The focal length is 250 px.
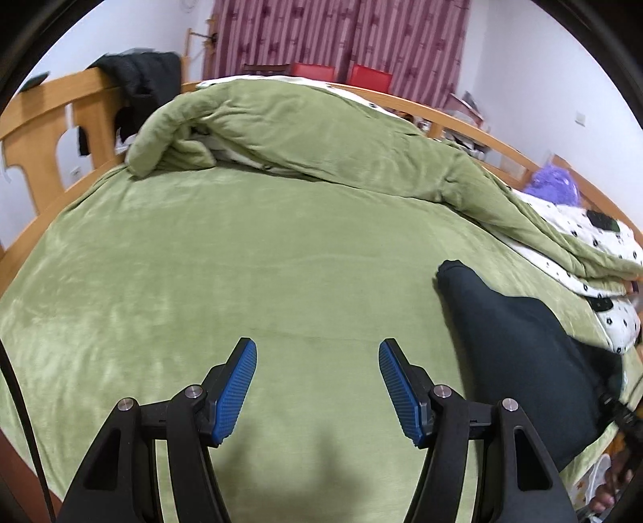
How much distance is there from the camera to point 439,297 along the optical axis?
0.357 metres

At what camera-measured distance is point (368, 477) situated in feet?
0.569

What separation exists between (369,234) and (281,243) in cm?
16.5

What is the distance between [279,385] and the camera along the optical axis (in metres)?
0.234

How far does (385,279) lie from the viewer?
36.9 cm

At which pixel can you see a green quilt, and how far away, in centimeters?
(289, 129), 54.4 centimeters

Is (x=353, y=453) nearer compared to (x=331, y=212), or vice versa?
(x=353, y=453)

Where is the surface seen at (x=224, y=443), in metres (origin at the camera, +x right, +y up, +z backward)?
(-0.086, -0.151, -0.179)

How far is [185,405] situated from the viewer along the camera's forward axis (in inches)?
2.58

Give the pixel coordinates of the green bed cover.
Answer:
[249, 262]

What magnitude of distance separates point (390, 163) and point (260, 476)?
706mm

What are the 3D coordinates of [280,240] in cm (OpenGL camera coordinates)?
(-6.1, 6.4, -39.9)

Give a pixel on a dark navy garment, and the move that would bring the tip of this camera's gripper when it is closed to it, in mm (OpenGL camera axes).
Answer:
(519, 346), offset (253, -49, -96)

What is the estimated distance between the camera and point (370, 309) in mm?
323

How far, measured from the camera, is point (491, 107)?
1.368m

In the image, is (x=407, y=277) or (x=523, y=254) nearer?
(x=407, y=277)

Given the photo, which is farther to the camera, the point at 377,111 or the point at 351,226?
the point at 377,111

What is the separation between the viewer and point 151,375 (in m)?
0.206

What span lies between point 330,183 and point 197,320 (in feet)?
1.518

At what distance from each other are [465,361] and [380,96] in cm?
95.8
